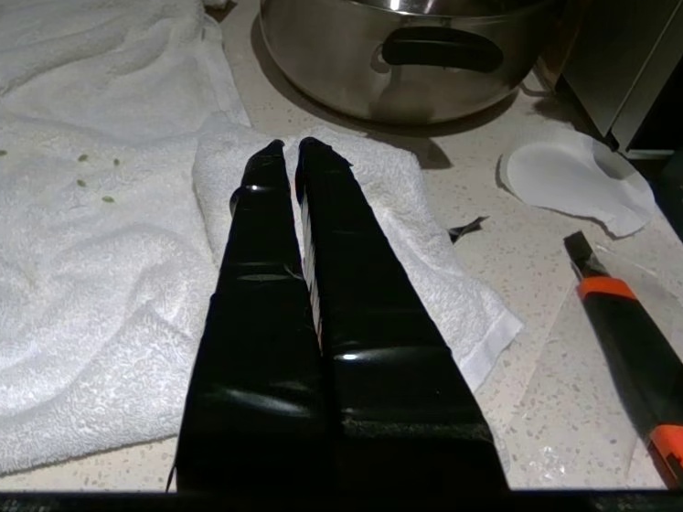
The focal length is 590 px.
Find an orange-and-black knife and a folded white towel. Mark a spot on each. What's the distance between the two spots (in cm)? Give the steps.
Orange-and-black knife: at (654, 375), depth ≈ 32.7 cm
Folded white towel: at (398, 219), depth ≈ 33.7 cm
Offset across the image ≈ 16.3 cm
Depth offset = 33.7 - 32.7 = 1.0 cm
Total distance = sqrt(offset across the image^2 + depth offset^2) = sqrt(16.3^2 + 1.0^2) = 16.3 cm
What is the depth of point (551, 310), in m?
0.375
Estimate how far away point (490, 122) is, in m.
0.496
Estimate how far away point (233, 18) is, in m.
0.595
